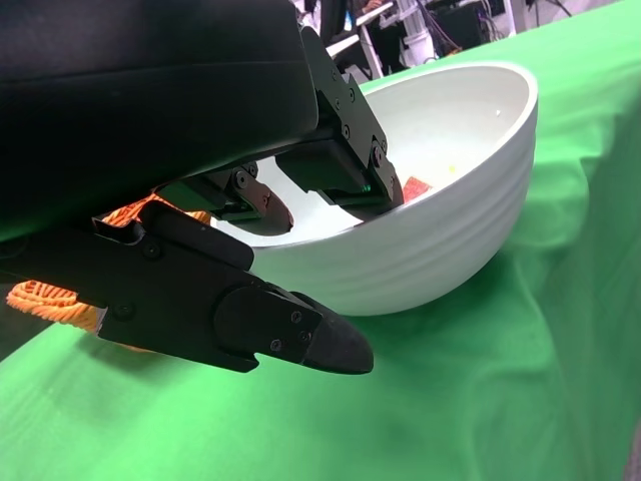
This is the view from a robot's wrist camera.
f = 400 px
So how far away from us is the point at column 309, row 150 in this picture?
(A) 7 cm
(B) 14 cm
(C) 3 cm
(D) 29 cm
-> (B) 14 cm
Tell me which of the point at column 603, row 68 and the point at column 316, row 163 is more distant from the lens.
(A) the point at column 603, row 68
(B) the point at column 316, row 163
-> (A) the point at column 603, row 68
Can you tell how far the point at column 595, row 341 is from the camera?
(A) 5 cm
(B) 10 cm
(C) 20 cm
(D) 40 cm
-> (C) 20 cm
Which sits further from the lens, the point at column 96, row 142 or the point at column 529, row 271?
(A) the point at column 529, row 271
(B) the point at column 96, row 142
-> (A) the point at column 529, row 271
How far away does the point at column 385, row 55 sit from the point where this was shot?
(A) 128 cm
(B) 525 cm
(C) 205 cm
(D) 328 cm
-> (D) 328 cm
